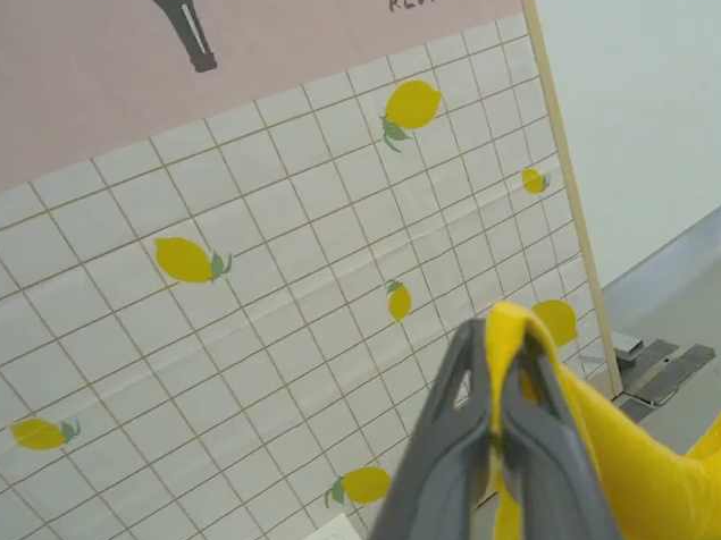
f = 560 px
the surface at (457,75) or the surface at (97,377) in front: the surface at (97,377)
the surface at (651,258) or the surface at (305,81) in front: the surface at (305,81)
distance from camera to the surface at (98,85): 51 cm
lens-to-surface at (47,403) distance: 53 cm
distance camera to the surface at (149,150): 53 cm
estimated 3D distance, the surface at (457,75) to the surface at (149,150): 33 cm
